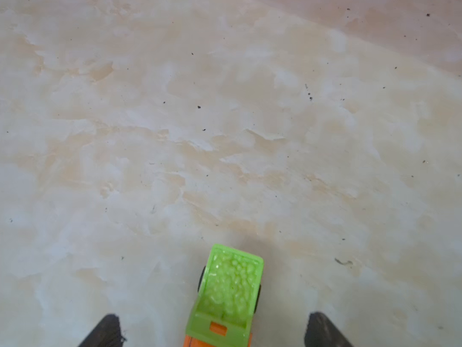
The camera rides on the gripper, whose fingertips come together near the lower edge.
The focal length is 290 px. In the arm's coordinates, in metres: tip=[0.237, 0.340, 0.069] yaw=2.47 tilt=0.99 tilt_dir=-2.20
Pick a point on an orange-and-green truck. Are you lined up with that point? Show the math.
Orange-and-green truck: at (232, 289)
Going straight down, the gripper lands at: (215, 334)
Error right in the picture ≈ 0.007 m
Error up in the picture ≈ 0.016 m
Picture right, in the arm's axes = (cos(yaw), sin(yaw)) = (cos(2.47), sin(2.47)) = (-0.783, 0.622)
Picture up, in the arm's axes = (-sin(yaw), cos(yaw)) = (-0.622, -0.783)
Move = error right · picture right + error up · picture up = 0.007 · (-0.783, 0.622) + 0.016 · (-0.622, -0.783) = (-0.015, -0.008) m
New position = tip + move = (0.237, 0.340) + (-0.015, -0.008) = (0.222, 0.332) m
Length of the move = √((-0.015)² + (-0.008)²) = 0.017 m
Lined up (within 0.02 m)? 0.017 < 0.02, so yes
